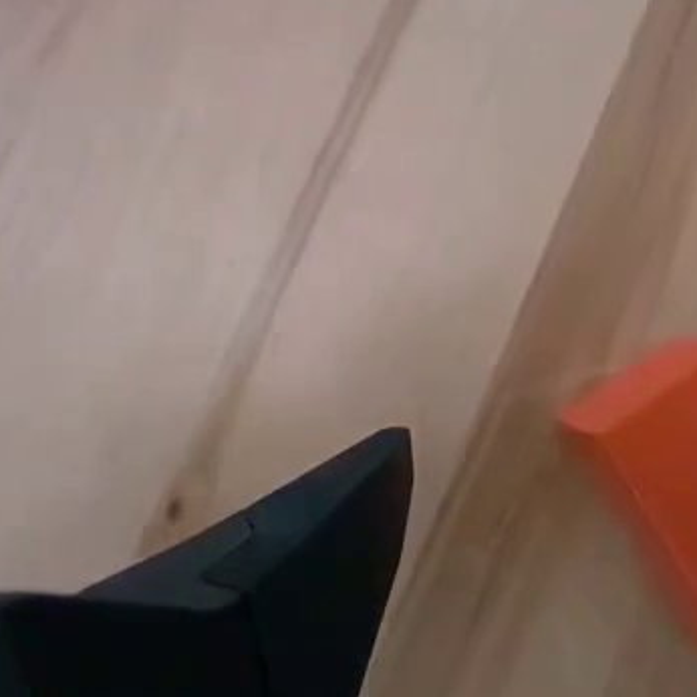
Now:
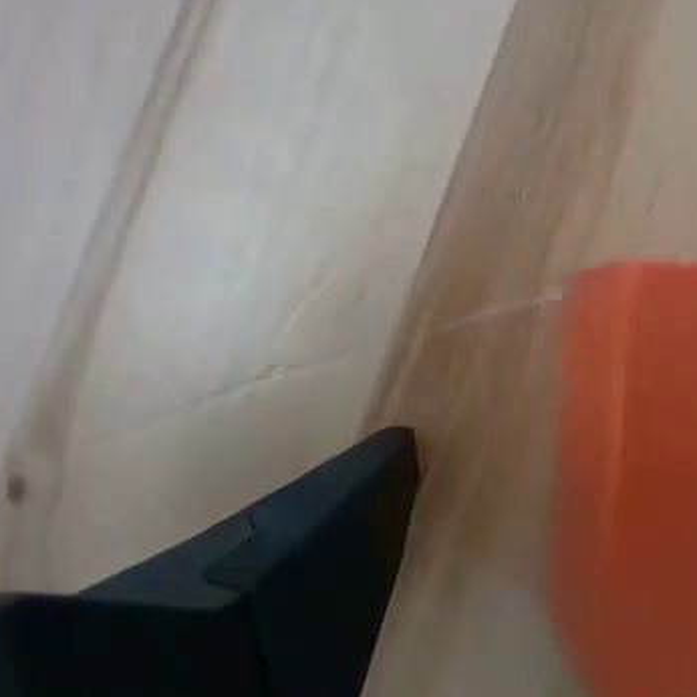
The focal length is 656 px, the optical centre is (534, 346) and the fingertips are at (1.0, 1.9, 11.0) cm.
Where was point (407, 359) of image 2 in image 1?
[494, 418]
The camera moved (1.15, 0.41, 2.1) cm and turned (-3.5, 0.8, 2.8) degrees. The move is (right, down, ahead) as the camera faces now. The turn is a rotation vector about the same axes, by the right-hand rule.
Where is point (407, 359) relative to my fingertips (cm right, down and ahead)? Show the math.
Match in image 1: (494, 418)
Lens distortion: small
Without the rotation = (494, 418) rotated by (3.5, -0.8, -2.8) degrees = (488, 380)
Disparity in x = 488 - 407 = 81 px
Pixels from centre = 488 - 534 = -46 px
Depth = (focal length * move right - pixels from centre * move ahead) / disparity = (656 * 1.15 - (-46) * 2.1) / 81 = (754.4 - (-96.6)) / 81 = 851 / 81 = 10.5 cm
Right of the camera = (x - centre x) * depth / focal length = (407 - 534) * 10.5 / 656 = -2.0 cm
Down from the camera = (y - centre y) * depth / focal length = (359 - 346) * 10.5 / 656 = 0.2 cm
From the fingertips = (right, down, depth) - fingertips = (-2.0, 0.2, 10.5) - (1.0, 1.9, 11.0) = (-3.0, -1.7, -0.5) cm
Would closing now pinch that exact spot? maybe
